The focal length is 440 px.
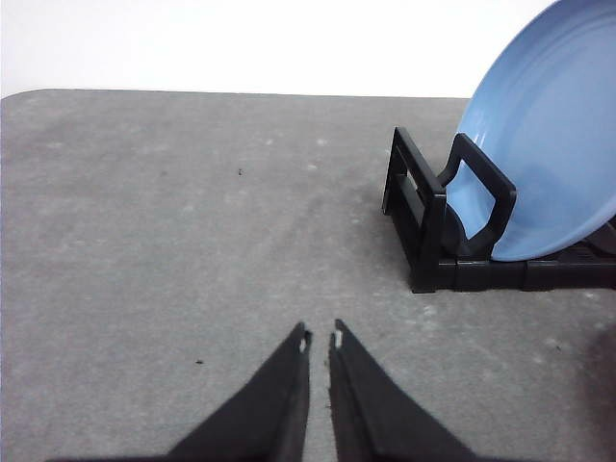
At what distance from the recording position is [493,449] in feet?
0.713

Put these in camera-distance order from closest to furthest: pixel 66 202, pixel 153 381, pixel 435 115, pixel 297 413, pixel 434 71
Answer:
pixel 297 413 < pixel 153 381 < pixel 66 202 < pixel 435 115 < pixel 434 71

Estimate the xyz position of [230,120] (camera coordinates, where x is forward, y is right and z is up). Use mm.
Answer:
(593, -122, 149)

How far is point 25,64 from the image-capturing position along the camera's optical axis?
652mm

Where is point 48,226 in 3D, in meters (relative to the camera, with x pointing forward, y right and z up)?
(0.362, -0.224, 0.003)

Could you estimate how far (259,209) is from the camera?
1.315ft

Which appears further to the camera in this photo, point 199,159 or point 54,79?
point 54,79

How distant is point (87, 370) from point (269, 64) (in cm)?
54.5

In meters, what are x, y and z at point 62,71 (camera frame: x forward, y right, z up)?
(0.662, -0.389, 0.239)

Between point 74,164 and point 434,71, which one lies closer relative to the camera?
point 74,164

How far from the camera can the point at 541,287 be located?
321mm

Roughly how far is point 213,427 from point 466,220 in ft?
1.030

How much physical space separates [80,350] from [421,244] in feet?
0.725

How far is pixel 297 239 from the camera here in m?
0.364

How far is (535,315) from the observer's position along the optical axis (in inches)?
11.79

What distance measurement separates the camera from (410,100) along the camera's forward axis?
0.704 meters

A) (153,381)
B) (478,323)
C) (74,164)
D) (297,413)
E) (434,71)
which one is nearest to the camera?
(297,413)

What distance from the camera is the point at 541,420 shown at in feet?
0.762

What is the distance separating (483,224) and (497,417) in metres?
0.149

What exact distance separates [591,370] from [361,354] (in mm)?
226

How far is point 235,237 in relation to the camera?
362 millimetres

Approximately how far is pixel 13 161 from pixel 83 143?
0.072 m

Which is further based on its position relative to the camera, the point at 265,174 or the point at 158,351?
the point at 265,174
